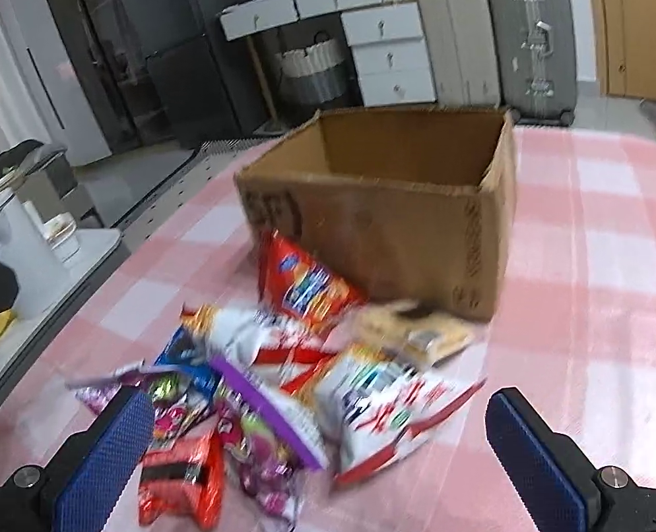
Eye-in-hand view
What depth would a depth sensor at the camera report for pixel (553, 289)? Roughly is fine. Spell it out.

one foot

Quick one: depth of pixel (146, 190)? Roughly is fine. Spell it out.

seven feet

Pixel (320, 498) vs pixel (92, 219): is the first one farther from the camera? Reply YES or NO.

NO

